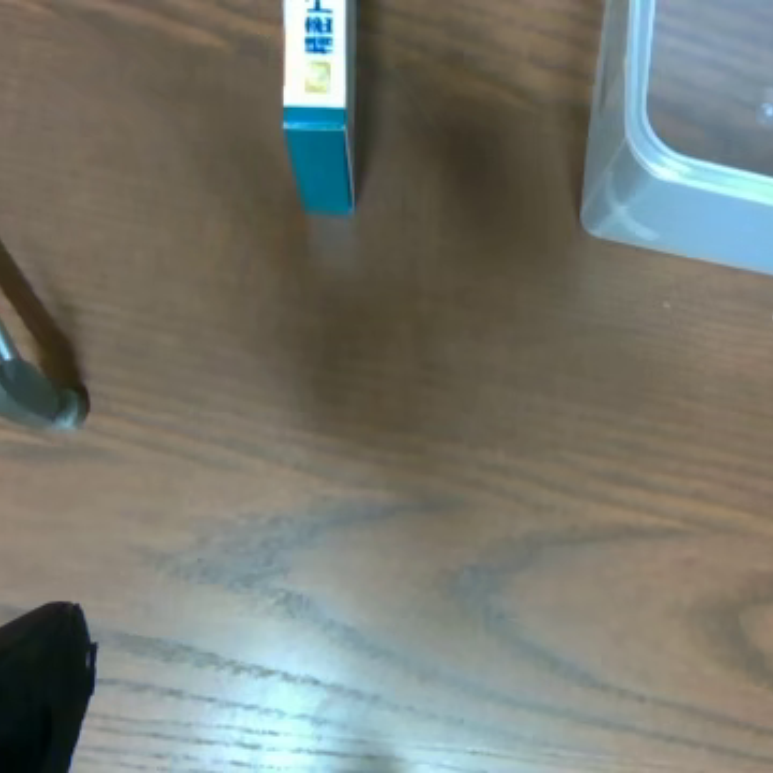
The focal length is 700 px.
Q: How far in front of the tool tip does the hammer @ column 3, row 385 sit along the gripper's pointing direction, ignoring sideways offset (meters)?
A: 0.143
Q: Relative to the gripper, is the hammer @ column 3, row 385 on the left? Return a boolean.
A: true
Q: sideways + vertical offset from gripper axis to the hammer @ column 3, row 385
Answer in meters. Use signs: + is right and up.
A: (-0.160, -0.032)
